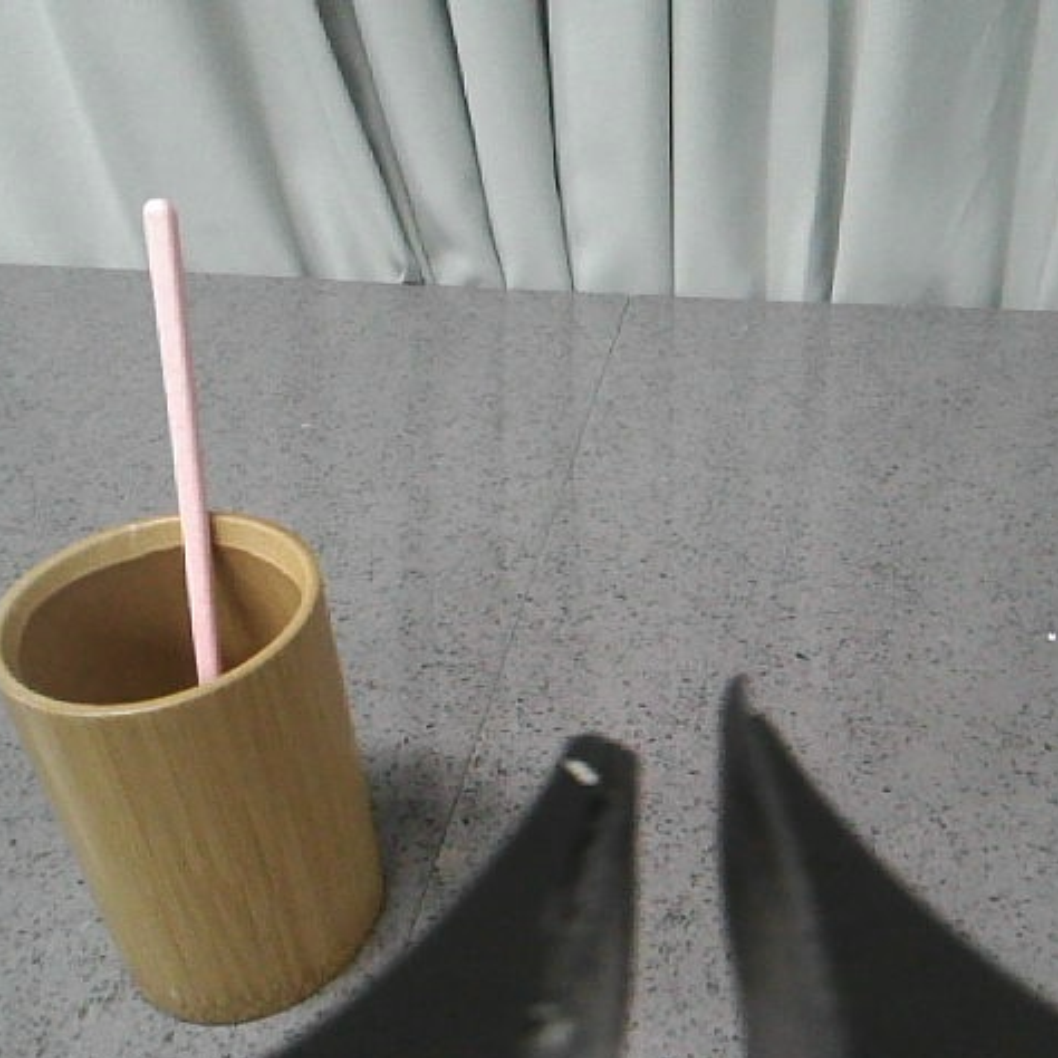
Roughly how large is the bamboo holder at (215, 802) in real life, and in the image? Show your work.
True span ≈ 14.8 cm
Edge pixels: (114, 529), (321, 984)
Apparent span = sqrt((321 - 114)^2 + (984 - 529)^2) = 500 px
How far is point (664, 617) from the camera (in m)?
0.481
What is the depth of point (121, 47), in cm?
71.1
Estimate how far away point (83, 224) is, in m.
0.792
